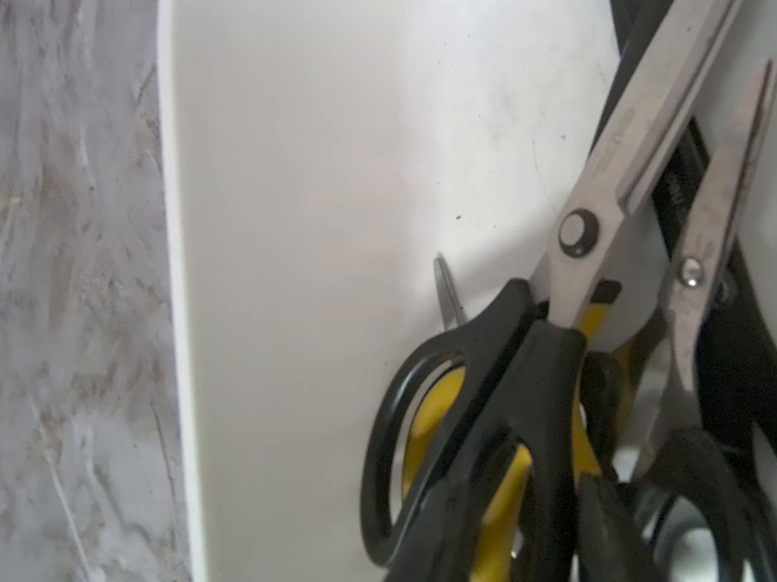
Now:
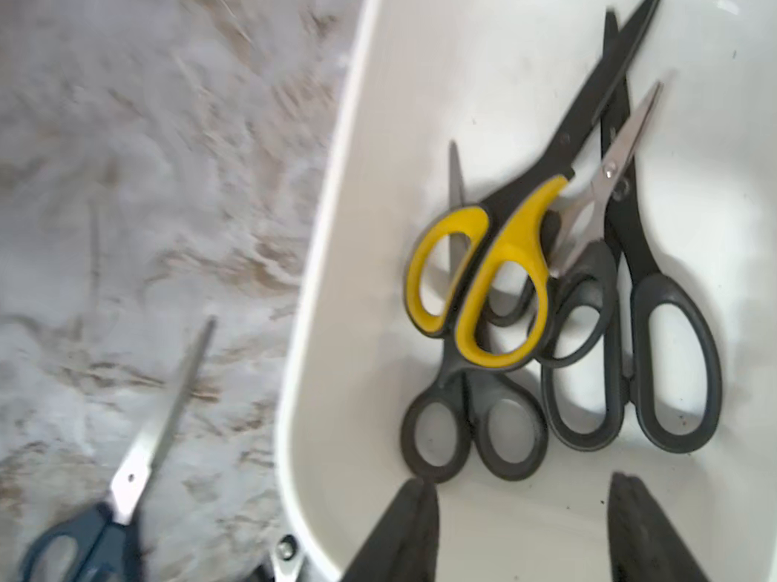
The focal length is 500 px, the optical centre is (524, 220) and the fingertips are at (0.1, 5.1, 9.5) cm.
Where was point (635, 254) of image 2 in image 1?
out of view
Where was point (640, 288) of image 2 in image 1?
out of view
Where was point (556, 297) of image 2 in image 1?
[634, 515]
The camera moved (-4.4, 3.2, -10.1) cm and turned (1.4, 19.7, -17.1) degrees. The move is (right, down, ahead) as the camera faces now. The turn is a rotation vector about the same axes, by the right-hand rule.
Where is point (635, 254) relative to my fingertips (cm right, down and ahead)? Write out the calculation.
Match in image 1: out of view, so can't triangulate
Depth by eye ~ 19.9 cm
Right of the camera = (x - centre x) * depth / focal length = (635 - 524) * 19.9 / 500 = 4.4 cm
Down from the camera = (y - centre y) * depth / focal length = (254 - 220) * 19.9 / 500 = 1.4 cm
Offset = (right, down, depth) - fingertips = (4.4, 1.4, 19.9) - (0.1, 5.1, 9.5) = (4.3, -3.7, 10.4) cm
If I closed now, would that point be between the fingertips? no
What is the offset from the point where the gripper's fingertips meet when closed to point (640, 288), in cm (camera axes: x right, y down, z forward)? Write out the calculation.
Match in image 1: out of view, so can't triangulate
Depth by eye ~ 19.8 cm
Right of the camera ~ 4.6 cm
Down from the camera ~ 2.5 cm
Offset = (right, down, depth) - fingertips = (4.6, 2.5, 19.8) - (0.1, 5.1, 9.5) = (4.5, -2.6, 10.3) cm
If I closed now, would that point be between the fingertips? no
